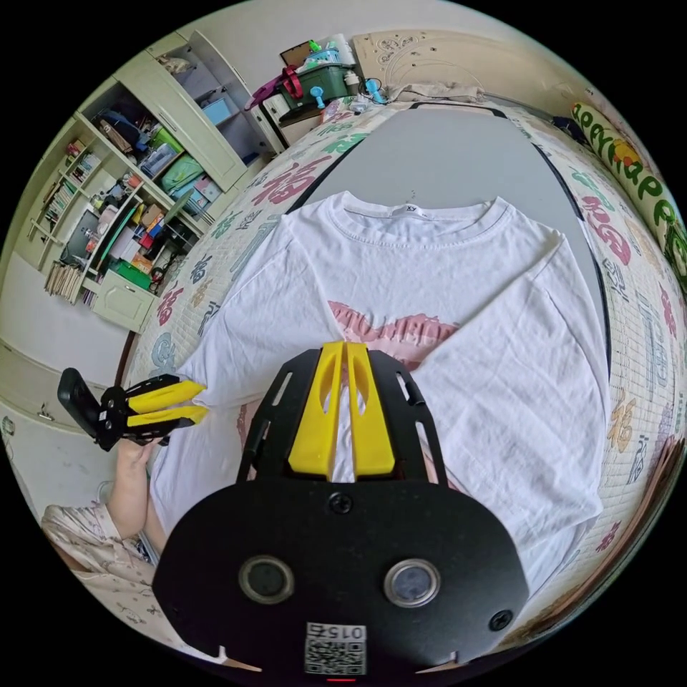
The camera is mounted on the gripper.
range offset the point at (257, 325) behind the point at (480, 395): 0.114 m
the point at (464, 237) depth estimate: 0.215 m
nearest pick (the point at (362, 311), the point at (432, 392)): the point at (432, 392)
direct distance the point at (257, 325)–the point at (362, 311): 0.153 m
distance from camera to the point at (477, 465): 0.146 m
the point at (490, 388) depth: 0.162 m
